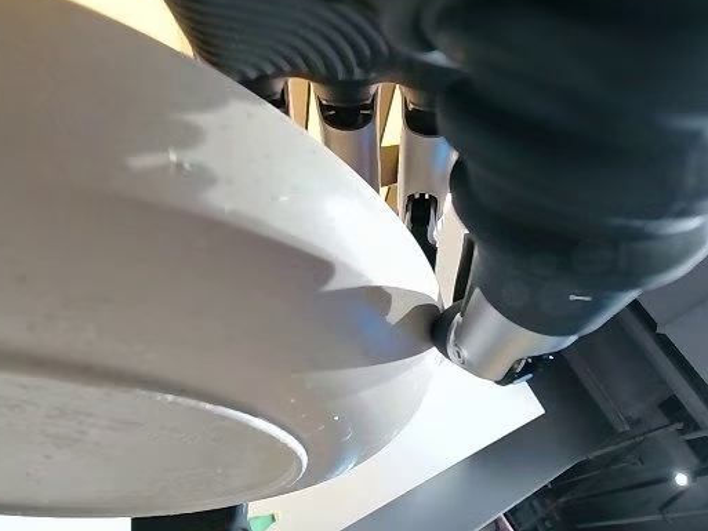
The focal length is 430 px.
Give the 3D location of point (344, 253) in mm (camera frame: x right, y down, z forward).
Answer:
(-2, -2, 82)

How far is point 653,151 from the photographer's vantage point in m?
0.055

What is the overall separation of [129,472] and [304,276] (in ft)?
0.325

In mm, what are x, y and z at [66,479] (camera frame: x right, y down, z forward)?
(-88, 66, 138)

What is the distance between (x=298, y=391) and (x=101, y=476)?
87 mm

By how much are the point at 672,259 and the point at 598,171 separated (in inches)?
0.88

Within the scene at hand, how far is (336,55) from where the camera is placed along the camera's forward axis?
8.8 cm

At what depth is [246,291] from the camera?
0.075 meters

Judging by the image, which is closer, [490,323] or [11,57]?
[11,57]

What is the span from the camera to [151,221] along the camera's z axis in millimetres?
64

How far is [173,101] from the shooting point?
0.215ft

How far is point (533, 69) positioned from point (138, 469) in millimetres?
142

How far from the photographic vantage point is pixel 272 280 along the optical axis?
0.076m

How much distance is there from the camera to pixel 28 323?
64 millimetres

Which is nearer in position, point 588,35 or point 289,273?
point 588,35

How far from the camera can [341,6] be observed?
7.4 centimetres

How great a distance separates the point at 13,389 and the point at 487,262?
0.087 m

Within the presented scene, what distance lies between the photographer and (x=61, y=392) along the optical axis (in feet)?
0.252

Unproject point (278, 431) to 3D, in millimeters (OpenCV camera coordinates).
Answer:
(-17, 37, 95)

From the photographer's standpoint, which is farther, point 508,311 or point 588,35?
point 508,311
